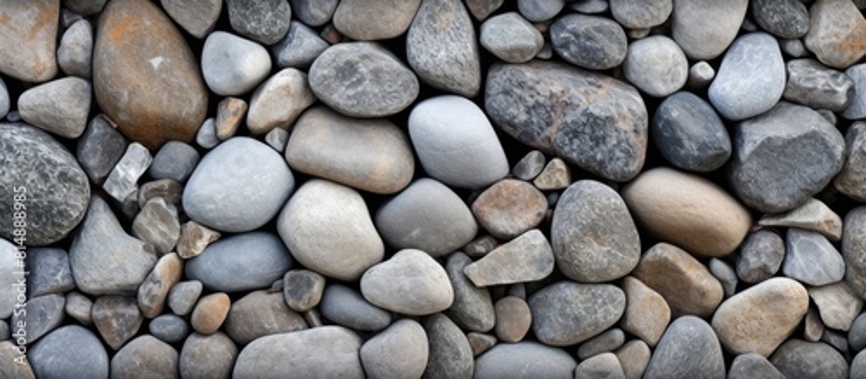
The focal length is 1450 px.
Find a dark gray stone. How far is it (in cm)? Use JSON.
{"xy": [570, 115], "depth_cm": 84.4}
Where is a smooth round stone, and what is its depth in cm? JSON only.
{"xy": [688, 211], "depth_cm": 84.6}
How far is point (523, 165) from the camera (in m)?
0.856
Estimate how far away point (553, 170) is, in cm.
85.1
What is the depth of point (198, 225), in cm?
84.3
